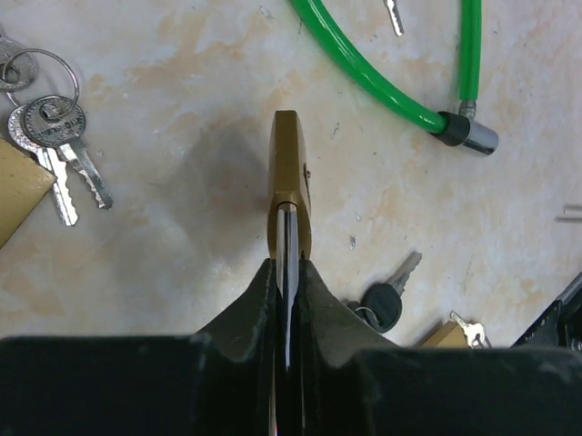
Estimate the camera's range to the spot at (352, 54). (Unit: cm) I'd estimate 20.4 cm.
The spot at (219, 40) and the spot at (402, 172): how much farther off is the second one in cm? The spot at (402, 172) is 7.9 cm farther back.
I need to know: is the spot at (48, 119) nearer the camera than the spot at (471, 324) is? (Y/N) Y
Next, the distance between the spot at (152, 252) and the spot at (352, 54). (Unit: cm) Somewhere around 14.0 cm.
